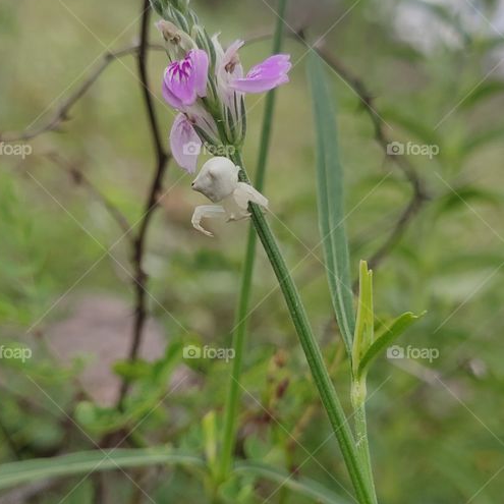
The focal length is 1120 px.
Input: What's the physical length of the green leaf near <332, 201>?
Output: About 4.0cm
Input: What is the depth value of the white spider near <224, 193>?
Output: About 13.1cm
